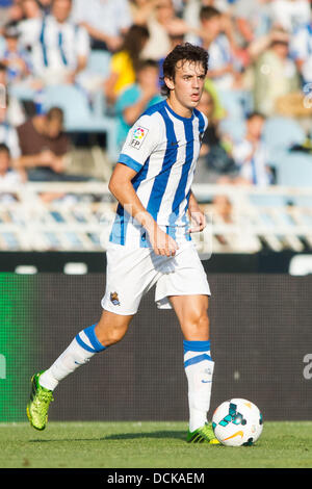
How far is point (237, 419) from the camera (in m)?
5.621
